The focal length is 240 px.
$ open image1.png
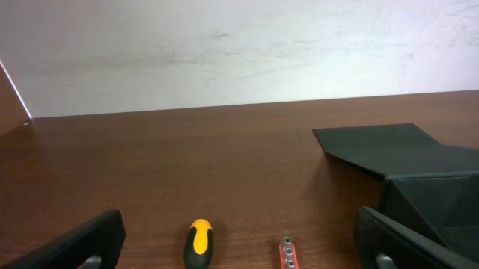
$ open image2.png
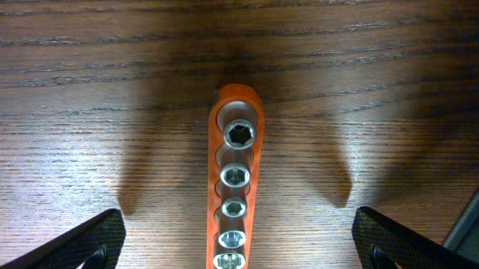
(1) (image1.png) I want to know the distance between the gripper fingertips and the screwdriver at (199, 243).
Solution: 17.4 cm.
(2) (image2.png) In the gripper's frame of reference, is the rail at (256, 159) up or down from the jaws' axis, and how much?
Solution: Up 3.3 cm.
